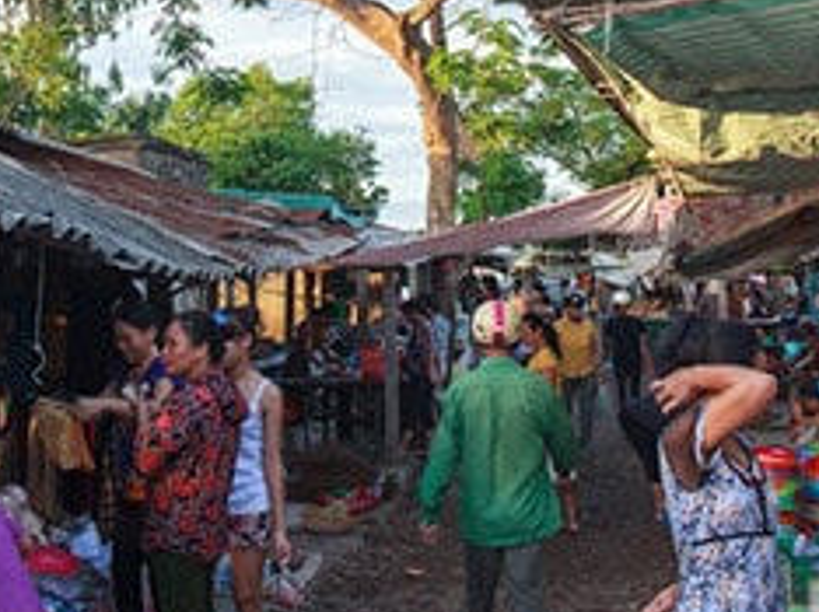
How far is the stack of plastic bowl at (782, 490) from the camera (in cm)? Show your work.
Edge pixels: (766, 445), (794, 530)
True span ≈ 35.3 cm
Span in pixels = √((794 − 766)² + (530 − 445)²) = 89 px
Focal length ≈ 1420 px
Distance = focal length × true span / span in pixels = 1420 × 35.3 / 89 = 563.2 cm
